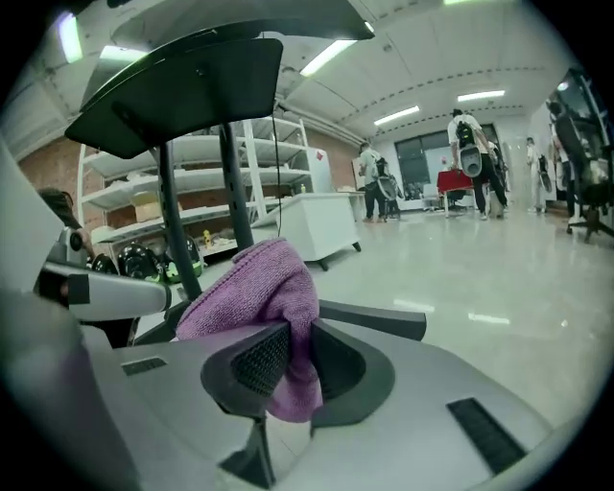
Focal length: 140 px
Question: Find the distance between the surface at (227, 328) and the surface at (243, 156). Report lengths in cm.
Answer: 257 cm

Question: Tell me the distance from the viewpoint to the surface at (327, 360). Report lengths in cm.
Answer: 8 cm

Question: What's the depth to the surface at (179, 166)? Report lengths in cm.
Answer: 135 cm

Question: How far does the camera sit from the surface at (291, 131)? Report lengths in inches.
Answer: 86 in

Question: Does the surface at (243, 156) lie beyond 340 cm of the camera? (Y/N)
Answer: N

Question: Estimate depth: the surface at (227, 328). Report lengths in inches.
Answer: 4 in

